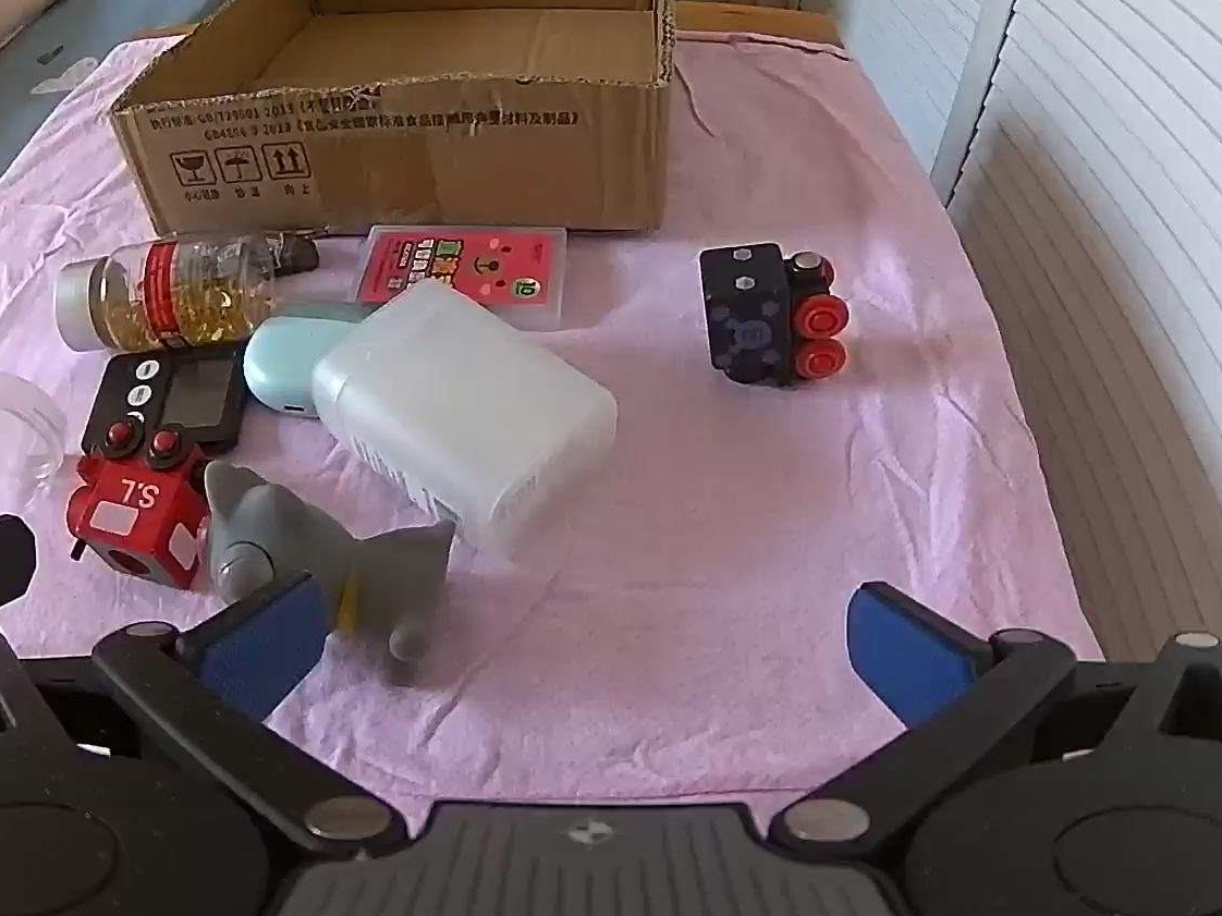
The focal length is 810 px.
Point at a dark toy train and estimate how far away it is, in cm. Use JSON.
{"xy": [769, 318], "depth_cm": 27.7}
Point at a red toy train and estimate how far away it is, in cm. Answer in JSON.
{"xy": [138, 502], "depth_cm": 23.4}
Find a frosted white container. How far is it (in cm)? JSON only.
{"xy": [465, 416], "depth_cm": 24.4}
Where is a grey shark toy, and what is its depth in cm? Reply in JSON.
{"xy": [324, 553], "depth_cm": 20.7}
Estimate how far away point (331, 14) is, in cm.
50.4
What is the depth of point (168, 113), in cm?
30.4
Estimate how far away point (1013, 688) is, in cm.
7.3
